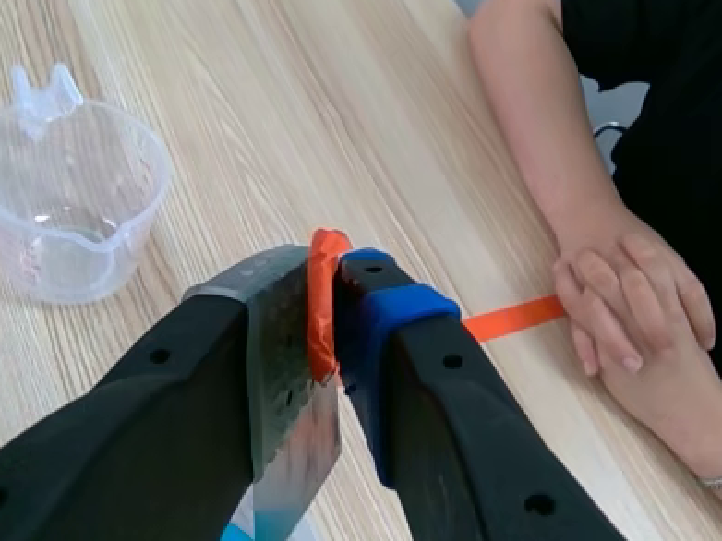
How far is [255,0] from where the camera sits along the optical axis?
0.633 metres

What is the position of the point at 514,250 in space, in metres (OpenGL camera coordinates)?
(0.123, 0.017, -0.576)

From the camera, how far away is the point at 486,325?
0.523m

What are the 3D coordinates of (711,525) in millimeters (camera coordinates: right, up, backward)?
(246, -179, -494)

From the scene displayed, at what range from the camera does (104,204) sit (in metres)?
0.452

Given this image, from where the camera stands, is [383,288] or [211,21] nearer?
[383,288]

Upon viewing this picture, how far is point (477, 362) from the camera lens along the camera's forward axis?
0.298ft

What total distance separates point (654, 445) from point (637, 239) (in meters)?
0.151

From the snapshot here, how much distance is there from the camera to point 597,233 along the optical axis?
0.544 metres

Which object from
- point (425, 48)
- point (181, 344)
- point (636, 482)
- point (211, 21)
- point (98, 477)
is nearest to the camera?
point (98, 477)

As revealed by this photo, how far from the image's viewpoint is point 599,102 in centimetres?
89.8

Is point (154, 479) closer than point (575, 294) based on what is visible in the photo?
Yes

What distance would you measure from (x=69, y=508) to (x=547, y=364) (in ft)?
1.599

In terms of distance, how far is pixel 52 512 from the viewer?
6.4 cm

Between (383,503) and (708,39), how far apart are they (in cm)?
44.5

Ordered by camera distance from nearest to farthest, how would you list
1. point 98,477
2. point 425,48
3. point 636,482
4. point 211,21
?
point 98,477 → point 636,482 → point 211,21 → point 425,48

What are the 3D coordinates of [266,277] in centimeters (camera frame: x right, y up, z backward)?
(-1.5, -0.1, -11.3)

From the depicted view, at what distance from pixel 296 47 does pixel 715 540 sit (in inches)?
19.70

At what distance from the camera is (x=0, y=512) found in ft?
0.210

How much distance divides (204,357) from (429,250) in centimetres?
45.9

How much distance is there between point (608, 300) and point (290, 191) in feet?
0.779

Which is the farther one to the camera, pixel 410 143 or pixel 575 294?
pixel 410 143

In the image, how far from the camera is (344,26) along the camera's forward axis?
2.162 feet
